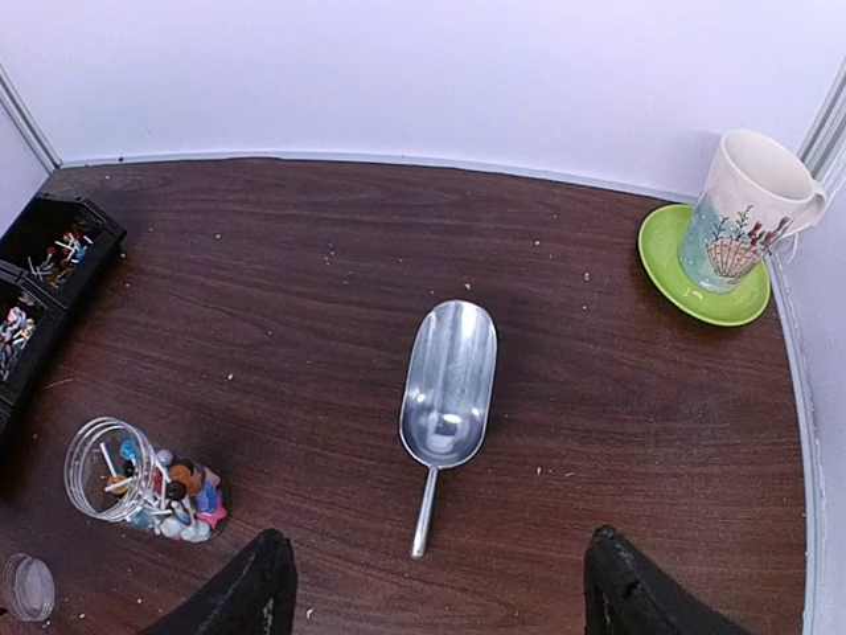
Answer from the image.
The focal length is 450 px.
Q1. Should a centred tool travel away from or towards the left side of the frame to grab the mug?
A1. away from

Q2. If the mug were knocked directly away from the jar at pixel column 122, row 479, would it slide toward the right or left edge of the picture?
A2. right

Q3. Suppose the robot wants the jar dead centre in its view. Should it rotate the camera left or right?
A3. left

